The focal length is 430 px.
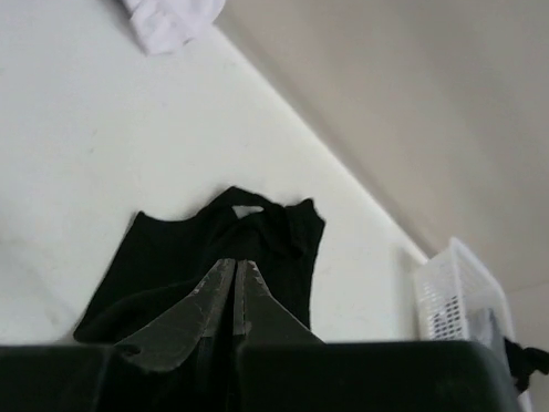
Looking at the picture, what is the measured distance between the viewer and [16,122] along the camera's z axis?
38.0 centimetres

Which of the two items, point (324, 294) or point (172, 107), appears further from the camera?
point (324, 294)

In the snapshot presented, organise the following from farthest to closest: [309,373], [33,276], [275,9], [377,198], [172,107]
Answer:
[377,198] → [275,9] → [172,107] → [33,276] → [309,373]

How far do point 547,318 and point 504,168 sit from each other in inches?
15.19

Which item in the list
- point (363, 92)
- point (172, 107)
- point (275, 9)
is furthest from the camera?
point (363, 92)

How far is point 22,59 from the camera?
0.409 metres

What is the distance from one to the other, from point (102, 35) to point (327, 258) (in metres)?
0.441

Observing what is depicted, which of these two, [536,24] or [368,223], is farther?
[368,223]

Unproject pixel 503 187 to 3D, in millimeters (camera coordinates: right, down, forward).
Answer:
(437, -34, 852)

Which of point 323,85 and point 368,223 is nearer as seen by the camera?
point 323,85

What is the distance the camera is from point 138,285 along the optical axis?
40.8 cm

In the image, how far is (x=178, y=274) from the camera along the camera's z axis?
0.450m

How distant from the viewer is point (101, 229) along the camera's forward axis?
0.405 m

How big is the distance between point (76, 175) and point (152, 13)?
237mm

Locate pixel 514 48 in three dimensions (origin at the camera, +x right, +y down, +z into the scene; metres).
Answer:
(0.354, -0.233, 0.665)

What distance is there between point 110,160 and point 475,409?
456 mm

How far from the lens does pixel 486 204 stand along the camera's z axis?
88.9cm

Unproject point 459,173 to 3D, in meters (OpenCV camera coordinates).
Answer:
(0.353, -0.061, 0.846)

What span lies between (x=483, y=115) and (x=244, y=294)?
75.7 centimetres

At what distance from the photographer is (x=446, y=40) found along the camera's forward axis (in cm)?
67.3

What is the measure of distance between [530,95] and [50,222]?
0.721 m

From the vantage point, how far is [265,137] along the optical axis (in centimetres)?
67.8

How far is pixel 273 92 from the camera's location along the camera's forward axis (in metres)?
0.751
